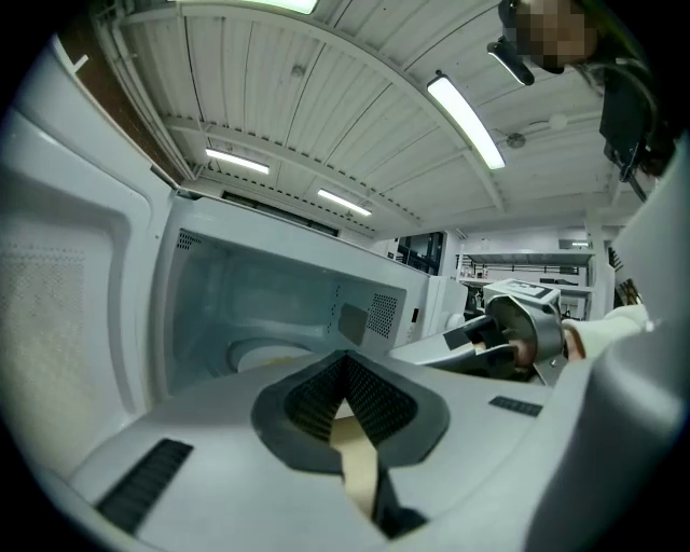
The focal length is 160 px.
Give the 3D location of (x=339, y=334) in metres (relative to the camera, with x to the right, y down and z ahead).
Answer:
(-0.017, 0.145, 0.365)

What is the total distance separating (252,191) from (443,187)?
438.6cm

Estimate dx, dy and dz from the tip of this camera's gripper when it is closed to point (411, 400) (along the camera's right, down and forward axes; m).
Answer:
(0.018, -0.001, -0.056)

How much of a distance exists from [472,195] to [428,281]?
11.091 feet

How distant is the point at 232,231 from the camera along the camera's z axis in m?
0.121

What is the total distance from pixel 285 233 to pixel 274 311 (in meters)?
0.309

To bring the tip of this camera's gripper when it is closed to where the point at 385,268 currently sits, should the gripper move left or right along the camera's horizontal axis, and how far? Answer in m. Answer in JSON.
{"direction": "right", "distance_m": 0.041}

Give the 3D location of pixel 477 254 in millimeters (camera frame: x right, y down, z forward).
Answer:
(2112, -289, 2206)

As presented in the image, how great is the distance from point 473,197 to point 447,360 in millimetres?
3594

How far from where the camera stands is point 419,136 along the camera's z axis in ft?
5.412

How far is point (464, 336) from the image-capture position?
0.100 meters

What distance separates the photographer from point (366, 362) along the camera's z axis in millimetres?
86

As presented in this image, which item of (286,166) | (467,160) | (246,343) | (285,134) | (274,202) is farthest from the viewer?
(274,202)

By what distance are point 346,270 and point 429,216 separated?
13.857ft

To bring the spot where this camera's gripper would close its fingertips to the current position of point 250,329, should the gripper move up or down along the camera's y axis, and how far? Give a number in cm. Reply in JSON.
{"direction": "down", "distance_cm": 8.1}

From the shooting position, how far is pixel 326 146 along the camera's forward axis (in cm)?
222.1

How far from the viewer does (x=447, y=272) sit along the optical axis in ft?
13.663

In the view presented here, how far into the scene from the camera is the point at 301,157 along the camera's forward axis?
249.4 centimetres

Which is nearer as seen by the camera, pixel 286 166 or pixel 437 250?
pixel 286 166

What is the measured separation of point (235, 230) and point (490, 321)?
0.226 m

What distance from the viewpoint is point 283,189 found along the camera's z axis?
3.778 meters

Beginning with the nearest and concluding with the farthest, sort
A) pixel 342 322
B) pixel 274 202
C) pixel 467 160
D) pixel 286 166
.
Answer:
1. pixel 342 322
2. pixel 467 160
3. pixel 286 166
4. pixel 274 202

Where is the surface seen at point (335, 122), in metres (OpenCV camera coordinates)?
(-0.140, -2.032, 1.723)

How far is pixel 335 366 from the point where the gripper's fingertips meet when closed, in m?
0.024

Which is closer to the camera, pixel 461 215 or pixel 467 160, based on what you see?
pixel 467 160

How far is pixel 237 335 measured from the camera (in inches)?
11.75

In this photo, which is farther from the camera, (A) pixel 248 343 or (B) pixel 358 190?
(B) pixel 358 190
